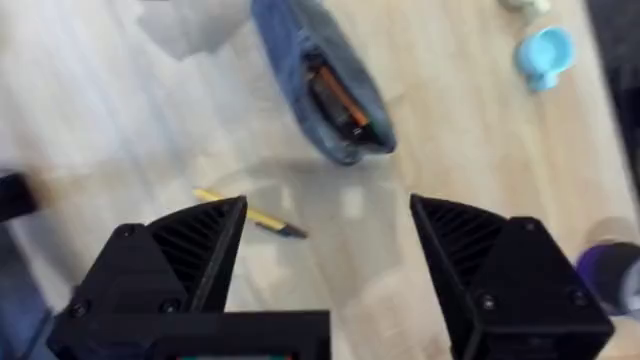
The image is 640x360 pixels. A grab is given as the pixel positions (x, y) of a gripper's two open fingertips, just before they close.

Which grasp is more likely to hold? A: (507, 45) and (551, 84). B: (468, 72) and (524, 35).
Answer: A

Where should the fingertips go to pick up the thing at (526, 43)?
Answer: [[530, 26], [545, 94]]

